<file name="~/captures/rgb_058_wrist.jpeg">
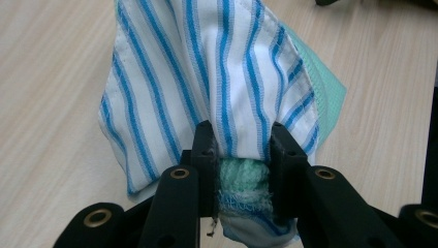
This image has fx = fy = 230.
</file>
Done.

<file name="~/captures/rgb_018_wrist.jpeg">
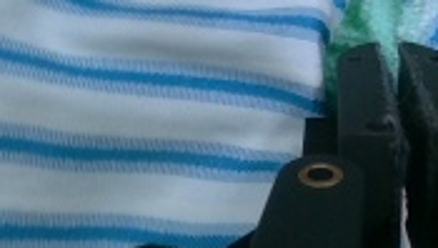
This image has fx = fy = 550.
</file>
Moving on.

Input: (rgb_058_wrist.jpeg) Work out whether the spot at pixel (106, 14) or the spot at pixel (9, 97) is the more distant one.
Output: Of the spot at pixel (106, 14) and the spot at pixel (9, 97), the one sitting further away is the spot at pixel (106, 14).
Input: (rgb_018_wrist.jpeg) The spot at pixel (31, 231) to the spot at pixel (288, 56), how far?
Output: The vector from the spot at pixel (31, 231) to the spot at pixel (288, 56) has a length of 5.4 cm.
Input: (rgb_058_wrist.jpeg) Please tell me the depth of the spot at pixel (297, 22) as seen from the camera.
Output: The distance between the camera and the spot at pixel (297, 22) comes out to 21.5 cm.
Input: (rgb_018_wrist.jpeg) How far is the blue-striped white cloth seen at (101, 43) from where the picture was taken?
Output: The blue-striped white cloth seen at (101, 43) lies at roughly 11.1 cm from the camera.
